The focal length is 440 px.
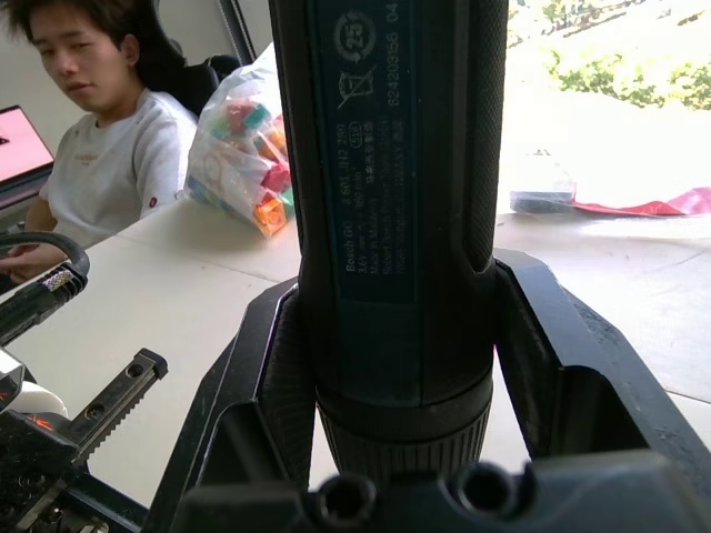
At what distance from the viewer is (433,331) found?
71 millimetres

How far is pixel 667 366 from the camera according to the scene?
0.232 m

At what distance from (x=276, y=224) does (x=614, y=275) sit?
0.306 metres

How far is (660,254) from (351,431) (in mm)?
307

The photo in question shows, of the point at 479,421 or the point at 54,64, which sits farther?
the point at 54,64

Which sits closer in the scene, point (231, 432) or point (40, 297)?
point (231, 432)

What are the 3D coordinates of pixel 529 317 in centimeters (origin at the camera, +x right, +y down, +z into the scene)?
(2.6, 0.8, 6.6)

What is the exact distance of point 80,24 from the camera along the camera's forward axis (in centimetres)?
81.5

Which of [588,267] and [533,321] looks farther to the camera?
[588,267]

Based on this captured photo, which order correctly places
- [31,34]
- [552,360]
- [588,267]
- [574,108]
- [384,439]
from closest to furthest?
[552,360] → [384,439] → [588,267] → [574,108] → [31,34]

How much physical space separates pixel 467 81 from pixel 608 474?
0.050m

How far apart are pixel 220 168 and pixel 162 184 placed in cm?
40.9

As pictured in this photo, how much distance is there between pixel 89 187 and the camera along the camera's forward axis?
87.2 centimetres

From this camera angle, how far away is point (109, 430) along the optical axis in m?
0.156

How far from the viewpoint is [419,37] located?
55 mm

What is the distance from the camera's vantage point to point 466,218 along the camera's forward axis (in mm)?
65

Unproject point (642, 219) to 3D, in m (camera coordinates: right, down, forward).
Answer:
(0.220, -0.035, 0.330)

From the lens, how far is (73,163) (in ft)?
2.924

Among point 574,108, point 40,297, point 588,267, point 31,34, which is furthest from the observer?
point 31,34

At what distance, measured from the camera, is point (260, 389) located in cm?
6.2

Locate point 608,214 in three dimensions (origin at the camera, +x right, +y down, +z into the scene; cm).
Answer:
(19.9, -3.9, 34.1)

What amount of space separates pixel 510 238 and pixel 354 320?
301 mm
